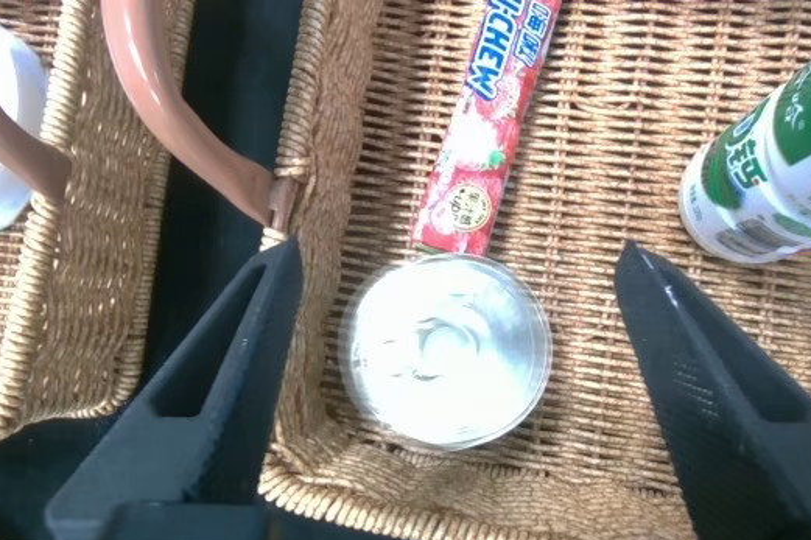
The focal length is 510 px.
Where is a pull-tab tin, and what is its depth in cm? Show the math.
Position in the image: (447, 350)
Opposite edges: (346, 340), (550, 363)
Size in pixels = √((550 − 346)² + (363 − 340)²) = 205 px
Actual size ≈ 7.2 cm
Distance from the camera = focal length × actual size / size in pixels = 510 × 7.2 / 205 = 17.9 cm
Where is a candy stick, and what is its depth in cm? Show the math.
Position in the image: (489, 125)
Opposite edges: (457, 112), (518, 131)
Size in pixels = √((518 − 457)² + (131 − 112)²) = 64 px
Actual size ≈ 2.6 cm
Distance from the camera = focal length × actual size / size in pixels = 510 × 2.6 / 64 = 20.7 cm
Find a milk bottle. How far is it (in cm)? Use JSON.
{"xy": [805, 156], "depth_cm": 12.6}
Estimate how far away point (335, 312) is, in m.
0.216
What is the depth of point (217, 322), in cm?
10.4
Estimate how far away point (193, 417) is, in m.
0.085
